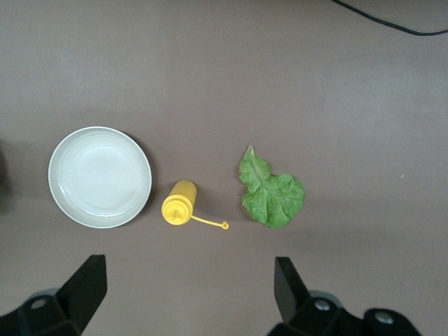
Prompt: Suppose the green lettuce leaf at (271, 195) and the yellow squeeze bottle at (180, 202) trade spots. Would the green lettuce leaf at (271, 195) then be the one farther left in the image?
Response: yes

Prompt: Would choosing the yellow squeeze bottle at (180, 202) be an error if the request was for whichever of the yellow squeeze bottle at (180, 202) and the green lettuce leaf at (271, 195) is further right in the image?
Response: yes

